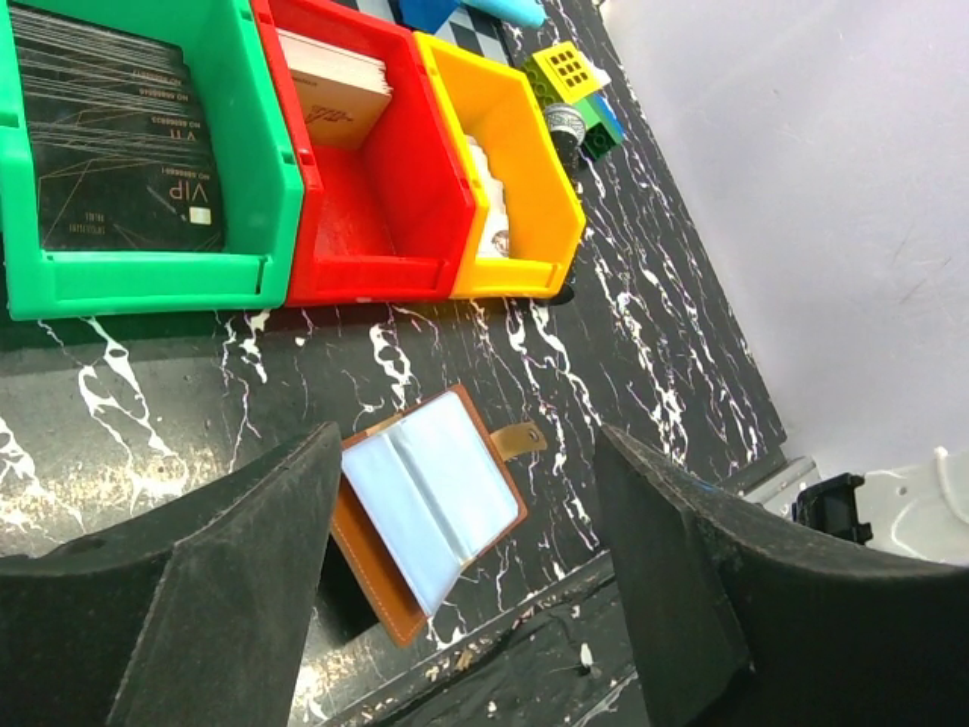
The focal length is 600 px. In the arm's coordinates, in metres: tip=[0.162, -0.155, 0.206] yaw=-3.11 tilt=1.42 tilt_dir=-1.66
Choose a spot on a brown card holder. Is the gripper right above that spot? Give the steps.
Brown card holder: pixel (382, 582)
Spot straight below the gripper: (206, 556)
Offset right in the picture ~ 0.077 m
Offset up in the picture ~ -0.007 m
Picture right, in the arm's axes = (cos(yaw), sin(yaw)) = (cos(-3.11), sin(-3.11)) = (-1.000, -0.032)
Picture up, in the arm's axes = (-sin(yaw), cos(yaw)) = (0.032, -1.000)
Move = offset right * picture right + offset up * picture up = 0.077 * (-1.000, -0.032) + (-0.007) * (0.032, -1.000) = (-0.077, 0.005) m
New position = tip + move = (0.162, -0.155) + (-0.077, 0.005) = (0.085, -0.150) m
Length of the move = sqrt((-0.077)**2 + 0.005**2) = 0.077 m
Lined up (within 0.02 m)? 0.077 >= 0.02, so no
